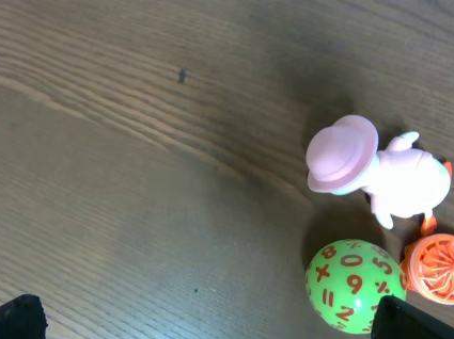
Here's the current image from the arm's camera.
1. Cropping slivers off the image's lower edge, which object is lost sooner, the green numbered ball or the pink toy?
The green numbered ball
2. From the camera's perspective, should a hand pushing the green numbered ball sideways toward the gripper start on its right or left side?
Right
3. Sliding the pink toy straight sideways out of the frame, which way is the longer trip, left or right?
Left
4. Is the pink toy in the direction the gripper goes when it moves right in the camera image?
Yes
5. Should a person facing the camera turn left to look at the green numbered ball?
Yes
